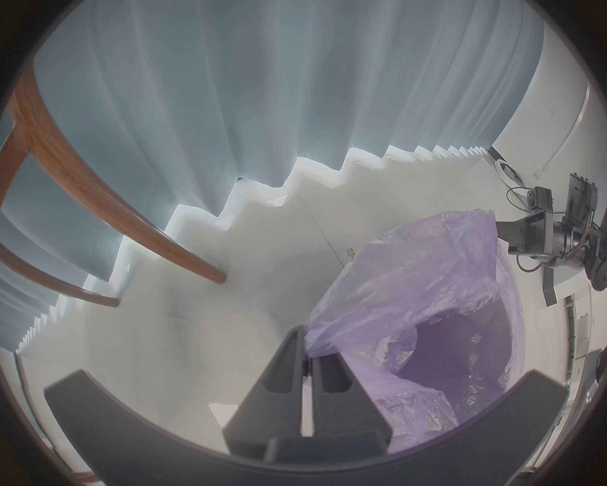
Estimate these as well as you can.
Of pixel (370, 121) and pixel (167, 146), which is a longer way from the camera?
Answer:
Pixel (370, 121).
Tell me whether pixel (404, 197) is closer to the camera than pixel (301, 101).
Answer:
No.
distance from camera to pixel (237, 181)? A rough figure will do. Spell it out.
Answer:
Four hundred seventy-two millimetres.
